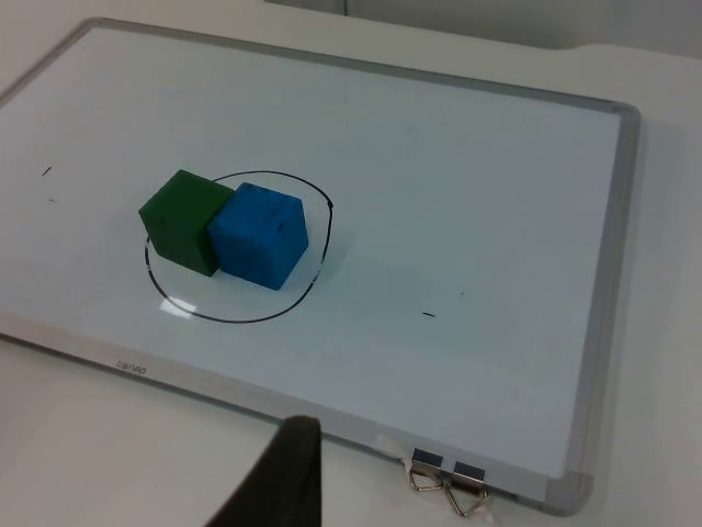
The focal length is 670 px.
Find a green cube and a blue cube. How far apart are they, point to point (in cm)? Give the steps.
Green cube: pixel (177, 216), depth: about 47.4 cm
Blue cube: pixel (259, 240), depth: about 45.6 cm
Offset in the image plane: about 6.3 cm
Depth offset = 47.4 - 45.6 = 1.8 cm
Straight-line distance = sqrt(offset in the image plane^2 + depth offset^2) = sqrt(6.3^2 + 1.8^2) = 6.6 cm
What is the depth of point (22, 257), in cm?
52.7
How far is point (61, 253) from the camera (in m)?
0.528
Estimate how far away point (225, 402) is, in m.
0.440
